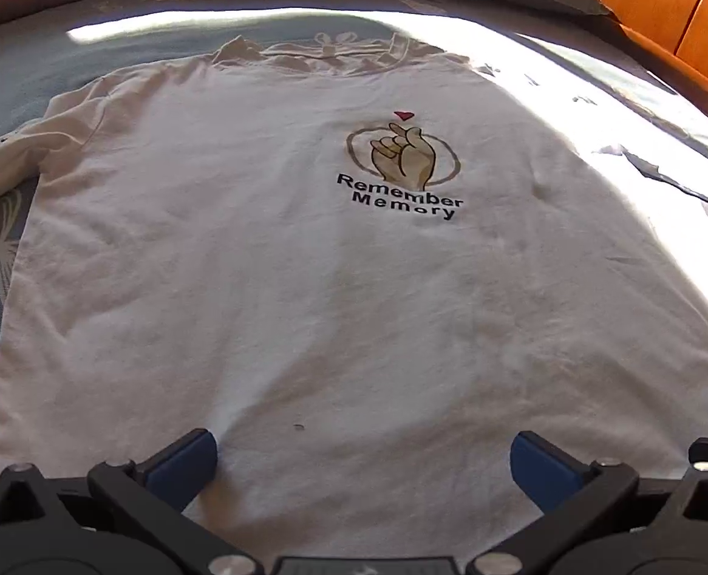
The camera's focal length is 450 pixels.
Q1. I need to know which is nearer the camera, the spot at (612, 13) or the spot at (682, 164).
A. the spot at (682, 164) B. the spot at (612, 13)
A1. A

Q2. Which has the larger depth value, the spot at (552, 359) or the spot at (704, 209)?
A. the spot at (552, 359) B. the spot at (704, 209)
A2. B

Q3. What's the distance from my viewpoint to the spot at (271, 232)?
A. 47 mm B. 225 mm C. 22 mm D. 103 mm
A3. B

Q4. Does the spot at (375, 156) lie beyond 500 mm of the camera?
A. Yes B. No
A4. B

